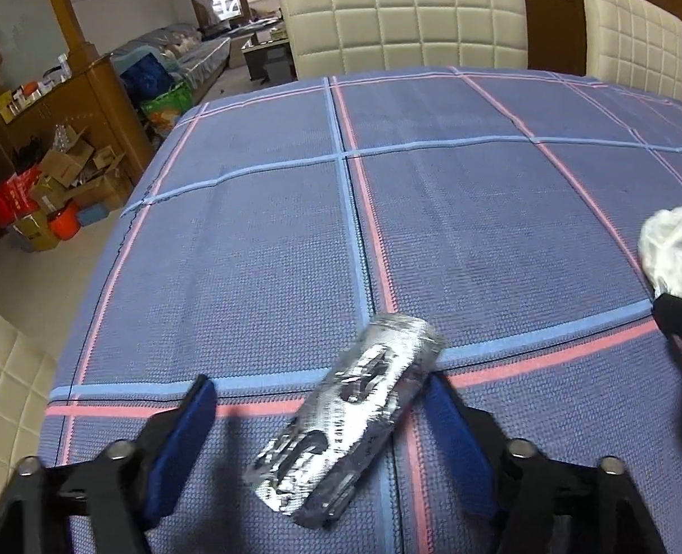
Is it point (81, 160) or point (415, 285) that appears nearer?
point (415, 285)

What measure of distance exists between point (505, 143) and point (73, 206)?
7.459ft

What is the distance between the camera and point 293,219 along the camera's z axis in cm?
19.3

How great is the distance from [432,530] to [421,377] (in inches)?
2.08

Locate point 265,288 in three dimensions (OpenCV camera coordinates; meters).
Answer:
(-0.036, 0.005, 0.163)

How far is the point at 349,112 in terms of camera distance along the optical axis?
0.931 ft

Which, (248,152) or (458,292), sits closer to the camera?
(458,292)

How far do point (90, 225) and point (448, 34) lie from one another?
212.4 cm

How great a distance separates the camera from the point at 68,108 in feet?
4.49

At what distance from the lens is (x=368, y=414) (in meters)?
0.09

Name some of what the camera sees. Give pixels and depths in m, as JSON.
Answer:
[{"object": "crumpled foil wrapper", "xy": [350, 417], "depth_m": 0.094}, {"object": "checked tablecloth", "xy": [265, 248], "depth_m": 0.181}]

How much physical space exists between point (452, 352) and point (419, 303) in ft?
0.09

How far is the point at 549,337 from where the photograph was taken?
126mm

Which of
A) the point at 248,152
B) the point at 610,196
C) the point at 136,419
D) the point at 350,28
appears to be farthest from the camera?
the point at 350,28

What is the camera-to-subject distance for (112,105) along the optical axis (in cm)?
148.5

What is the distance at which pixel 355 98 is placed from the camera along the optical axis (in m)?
0.31

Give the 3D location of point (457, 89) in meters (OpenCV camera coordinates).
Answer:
(0.121, -0.193, 0.304)

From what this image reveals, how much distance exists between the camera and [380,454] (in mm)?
108
